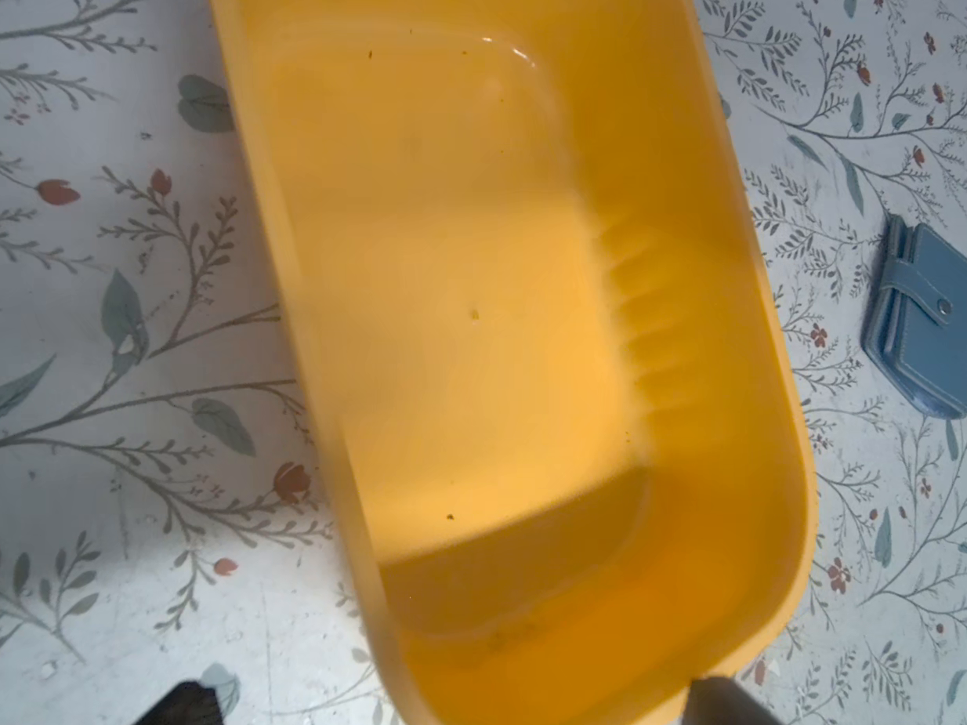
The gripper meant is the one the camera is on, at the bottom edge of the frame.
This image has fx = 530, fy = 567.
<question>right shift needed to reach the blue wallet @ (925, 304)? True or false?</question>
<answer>true</answer>
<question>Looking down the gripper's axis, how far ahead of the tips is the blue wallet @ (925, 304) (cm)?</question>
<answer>25.6</answer>
